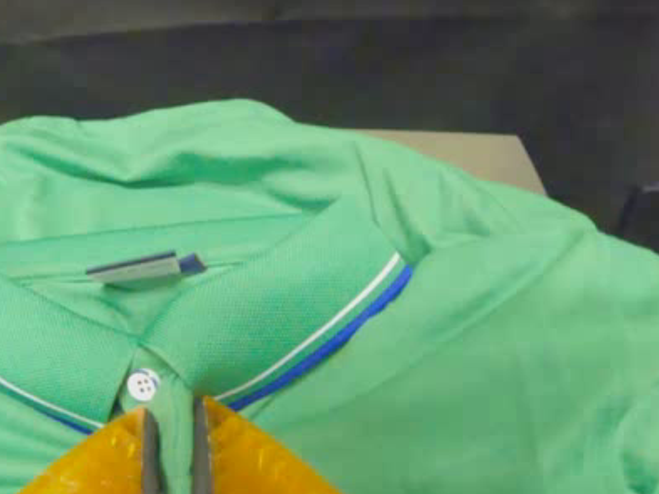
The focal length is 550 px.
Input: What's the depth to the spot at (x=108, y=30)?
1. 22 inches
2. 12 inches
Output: 1
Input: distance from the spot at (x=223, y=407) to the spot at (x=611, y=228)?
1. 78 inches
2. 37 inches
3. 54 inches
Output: 2
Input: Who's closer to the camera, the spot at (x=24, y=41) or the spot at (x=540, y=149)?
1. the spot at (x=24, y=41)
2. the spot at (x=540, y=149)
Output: 1
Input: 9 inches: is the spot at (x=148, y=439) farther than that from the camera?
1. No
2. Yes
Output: 1
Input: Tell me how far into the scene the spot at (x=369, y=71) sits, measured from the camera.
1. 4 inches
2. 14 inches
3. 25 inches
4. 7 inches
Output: 3
